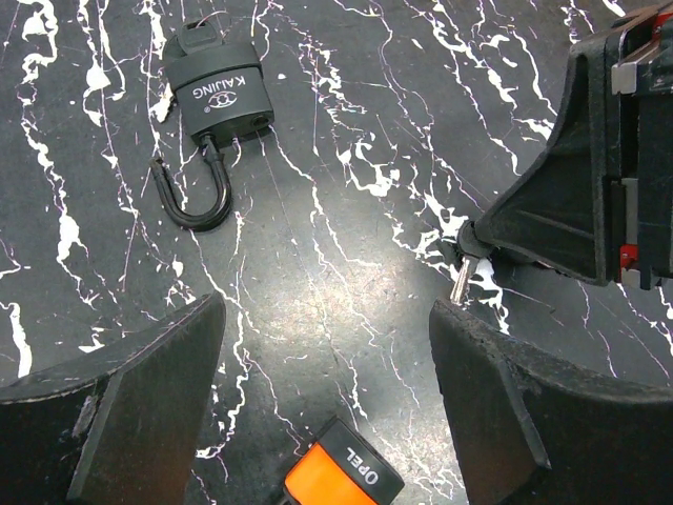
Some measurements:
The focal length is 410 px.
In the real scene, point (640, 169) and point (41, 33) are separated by 353 mm, point to point.
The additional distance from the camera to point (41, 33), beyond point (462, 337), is 166 mm.
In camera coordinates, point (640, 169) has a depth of 140 mm.
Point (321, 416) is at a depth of 223 mm.
